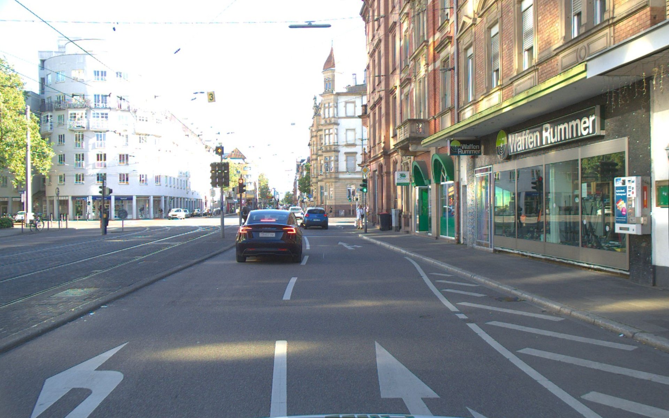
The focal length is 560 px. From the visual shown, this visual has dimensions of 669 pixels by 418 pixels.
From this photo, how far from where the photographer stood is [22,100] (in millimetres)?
78794

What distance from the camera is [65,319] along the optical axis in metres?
7.48

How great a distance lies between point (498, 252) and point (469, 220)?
7.89ft

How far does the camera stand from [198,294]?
1003 centimetres

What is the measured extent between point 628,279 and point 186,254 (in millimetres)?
12324

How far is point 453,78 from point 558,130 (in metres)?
10.1

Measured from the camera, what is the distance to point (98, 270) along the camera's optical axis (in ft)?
43.9

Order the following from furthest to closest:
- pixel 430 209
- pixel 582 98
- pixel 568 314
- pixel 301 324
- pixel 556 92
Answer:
pixel 430 209
pixel 582 98
pixel 556 92
pixel 568 314
pixel 301 324

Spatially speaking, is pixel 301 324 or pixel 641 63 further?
pixel 641 63

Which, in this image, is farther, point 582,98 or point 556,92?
point 582,98

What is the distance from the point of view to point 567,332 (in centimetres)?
718

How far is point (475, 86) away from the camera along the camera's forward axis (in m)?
20.3

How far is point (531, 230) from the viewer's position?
57.1ft

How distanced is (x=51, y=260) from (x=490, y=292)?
12.5m

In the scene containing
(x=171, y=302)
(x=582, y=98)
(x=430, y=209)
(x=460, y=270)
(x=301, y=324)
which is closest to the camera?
(x=301, y=324)

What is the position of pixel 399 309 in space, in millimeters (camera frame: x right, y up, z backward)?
(913, -1515, -8592)

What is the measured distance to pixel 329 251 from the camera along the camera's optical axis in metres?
20.2

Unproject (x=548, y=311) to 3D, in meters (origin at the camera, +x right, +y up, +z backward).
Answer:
(3.20, -1.55, -8.65)

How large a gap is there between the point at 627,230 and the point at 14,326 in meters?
10.2

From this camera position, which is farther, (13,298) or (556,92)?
(556,92)

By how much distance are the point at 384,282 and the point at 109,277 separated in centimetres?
582

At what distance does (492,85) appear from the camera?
62.6ft

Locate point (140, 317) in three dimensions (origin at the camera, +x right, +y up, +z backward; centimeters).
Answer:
(-277, -148, -783)
